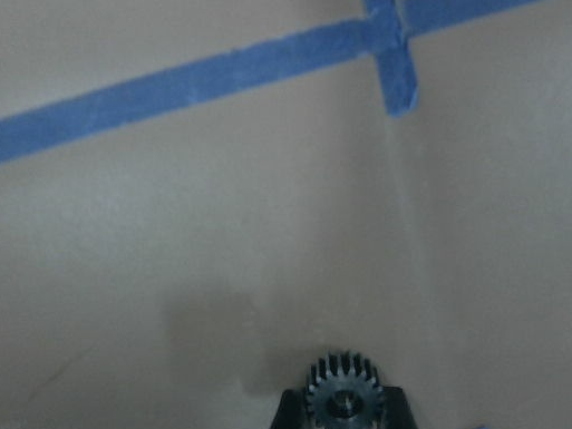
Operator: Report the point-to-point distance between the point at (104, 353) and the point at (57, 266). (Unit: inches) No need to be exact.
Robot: Estimated: 1 in.
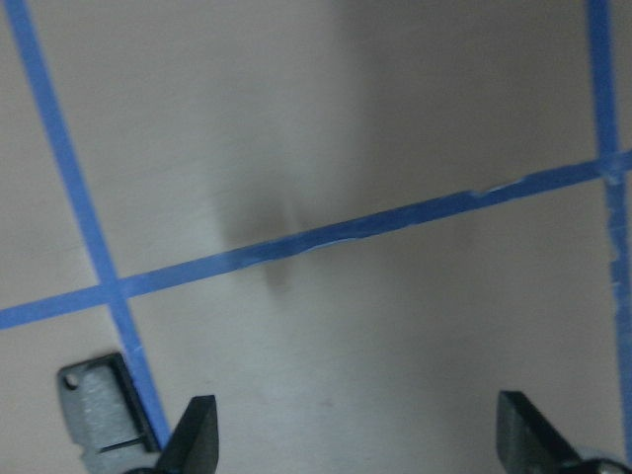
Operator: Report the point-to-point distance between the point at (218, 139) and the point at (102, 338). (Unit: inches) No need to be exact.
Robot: Estimated: 5 in.
